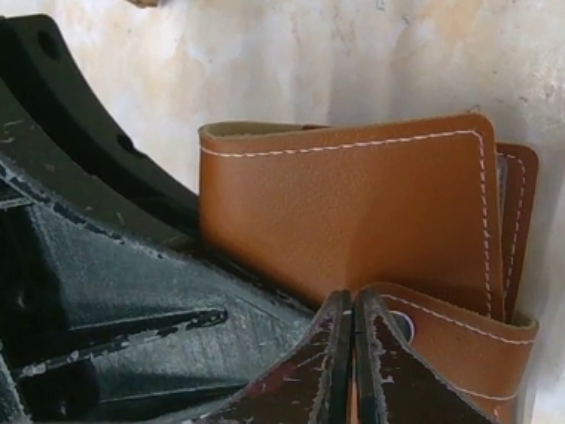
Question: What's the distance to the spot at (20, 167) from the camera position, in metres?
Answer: About 0.14 metres

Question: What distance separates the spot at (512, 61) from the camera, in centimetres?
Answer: About 15 centimetres

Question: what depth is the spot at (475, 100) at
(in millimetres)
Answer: About 163 millimetres

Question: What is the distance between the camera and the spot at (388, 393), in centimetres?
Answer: About 9 centimetres

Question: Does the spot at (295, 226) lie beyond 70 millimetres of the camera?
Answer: Yes

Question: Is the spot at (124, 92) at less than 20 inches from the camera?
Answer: Yes

